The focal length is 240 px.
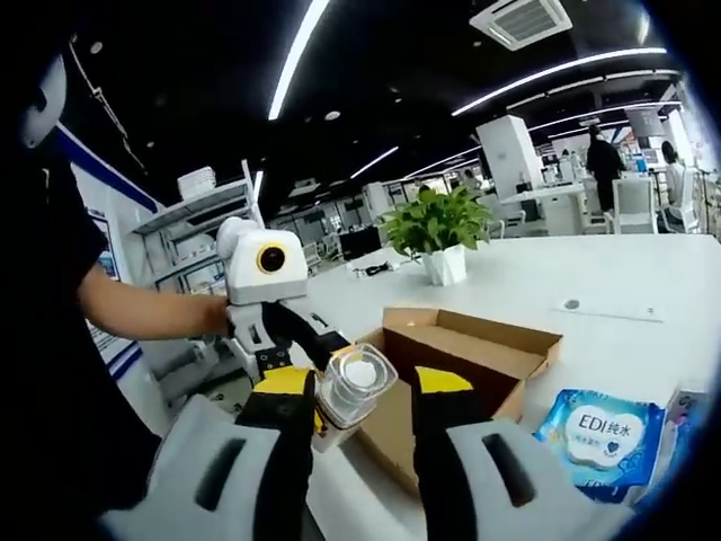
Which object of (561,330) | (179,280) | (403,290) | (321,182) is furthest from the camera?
(321,182)

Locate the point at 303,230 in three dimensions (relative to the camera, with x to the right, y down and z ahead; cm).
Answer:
(-152.2, -93.8, 603.5)

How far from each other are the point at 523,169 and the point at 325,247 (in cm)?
518.9

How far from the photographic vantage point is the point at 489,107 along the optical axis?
3673mm

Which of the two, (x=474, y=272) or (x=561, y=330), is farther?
(x=474, y=272)

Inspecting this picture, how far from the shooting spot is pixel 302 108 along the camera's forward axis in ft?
8.76

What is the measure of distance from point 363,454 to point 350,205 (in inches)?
242.32

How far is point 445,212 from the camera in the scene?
0.71 m

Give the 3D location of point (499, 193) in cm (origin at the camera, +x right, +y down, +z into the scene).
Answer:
(323.4, -171.7, 472.1)

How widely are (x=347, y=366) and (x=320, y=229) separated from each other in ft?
20.38

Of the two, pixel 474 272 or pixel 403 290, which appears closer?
pixel 474 272

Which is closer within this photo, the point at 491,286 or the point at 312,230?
the point at 491,286

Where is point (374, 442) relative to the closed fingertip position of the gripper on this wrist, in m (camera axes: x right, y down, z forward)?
(0.002, 0.126, 0.068)

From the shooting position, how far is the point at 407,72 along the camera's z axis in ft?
7.52

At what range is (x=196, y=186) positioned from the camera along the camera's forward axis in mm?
1979

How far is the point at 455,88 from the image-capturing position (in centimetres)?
278.4

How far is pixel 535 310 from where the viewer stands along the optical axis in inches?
16.64

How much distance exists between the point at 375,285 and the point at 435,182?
214.70 inches

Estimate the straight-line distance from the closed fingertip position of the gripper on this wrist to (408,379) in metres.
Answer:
0.31

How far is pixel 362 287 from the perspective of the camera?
1085mm

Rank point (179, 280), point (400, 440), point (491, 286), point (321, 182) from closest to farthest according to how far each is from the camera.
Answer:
point (400, 440) < point (491, 286) < point (179, 280) < point (321, 182)

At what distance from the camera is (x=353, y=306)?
0.89 metres

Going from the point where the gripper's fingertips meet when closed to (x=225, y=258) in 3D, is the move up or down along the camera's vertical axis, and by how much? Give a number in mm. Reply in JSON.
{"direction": "up", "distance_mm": 63}

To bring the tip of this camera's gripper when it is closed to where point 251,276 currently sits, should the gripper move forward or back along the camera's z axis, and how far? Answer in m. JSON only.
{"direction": "forward", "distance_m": 0.060}

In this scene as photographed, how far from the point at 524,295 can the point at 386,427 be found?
46.1cm

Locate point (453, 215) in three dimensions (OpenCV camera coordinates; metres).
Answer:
(0.293, -0.162, 0.710)

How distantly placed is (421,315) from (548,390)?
31.4cm
